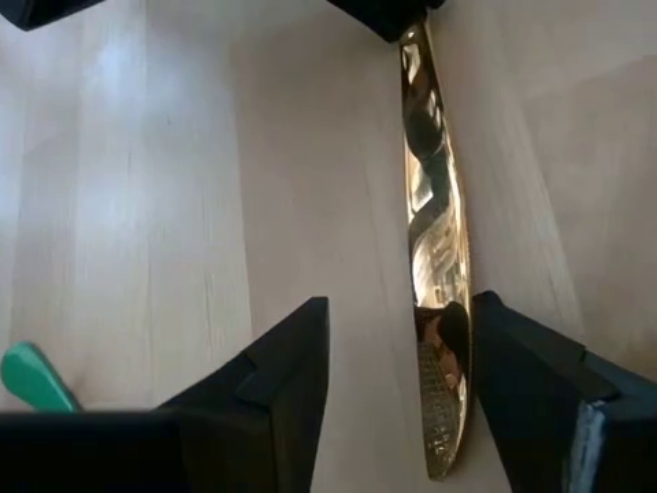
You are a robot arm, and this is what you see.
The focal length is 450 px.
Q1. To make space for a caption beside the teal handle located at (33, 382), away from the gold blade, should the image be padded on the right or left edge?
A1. left

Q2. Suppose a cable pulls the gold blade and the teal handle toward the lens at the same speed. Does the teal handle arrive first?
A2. no

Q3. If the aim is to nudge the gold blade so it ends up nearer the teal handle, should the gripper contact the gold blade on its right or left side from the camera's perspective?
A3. right

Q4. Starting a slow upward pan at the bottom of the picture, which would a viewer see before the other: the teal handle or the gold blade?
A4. the teal handle

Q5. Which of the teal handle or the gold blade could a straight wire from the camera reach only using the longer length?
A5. the teal handle

